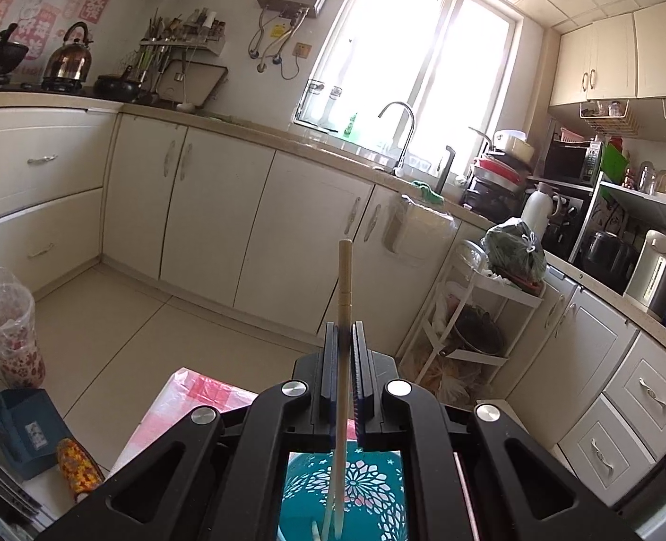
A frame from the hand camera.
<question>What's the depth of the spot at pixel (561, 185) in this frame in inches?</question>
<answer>41.6 inches</answer>
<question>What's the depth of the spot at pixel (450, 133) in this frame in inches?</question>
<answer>58.4 inches</answer>
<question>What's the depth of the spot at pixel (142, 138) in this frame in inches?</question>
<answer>35.8 inches</answer>
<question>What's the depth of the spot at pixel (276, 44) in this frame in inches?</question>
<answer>47.7 inches</answer>
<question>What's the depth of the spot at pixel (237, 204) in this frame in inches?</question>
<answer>40.4 inches</answer>
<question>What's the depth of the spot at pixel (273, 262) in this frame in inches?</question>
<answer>43.8 inches</answer>
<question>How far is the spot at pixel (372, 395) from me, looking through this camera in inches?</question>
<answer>3.1 inches</answer>
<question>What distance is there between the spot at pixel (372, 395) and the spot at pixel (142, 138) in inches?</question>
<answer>50.2 inches</answer>
